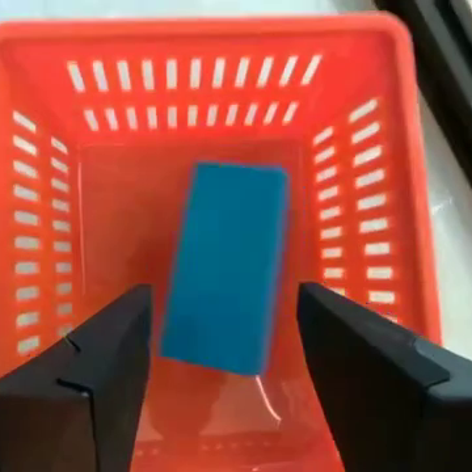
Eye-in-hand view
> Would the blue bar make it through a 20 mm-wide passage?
No
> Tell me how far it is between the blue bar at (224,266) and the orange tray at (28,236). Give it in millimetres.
Straight line: 58 mm.
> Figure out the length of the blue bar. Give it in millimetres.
63 mm.
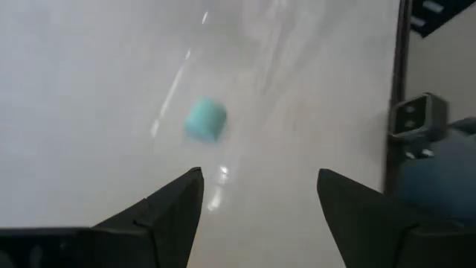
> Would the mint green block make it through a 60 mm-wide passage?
Yes
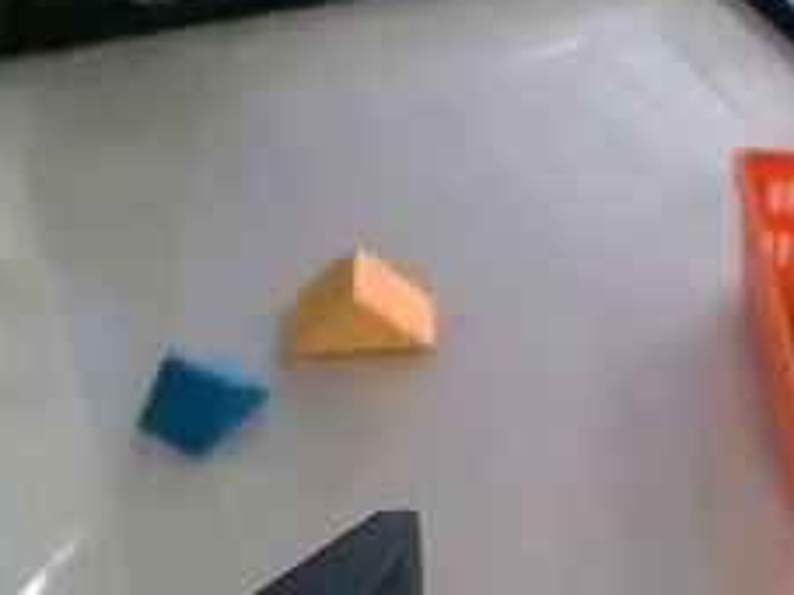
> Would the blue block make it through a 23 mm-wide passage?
No
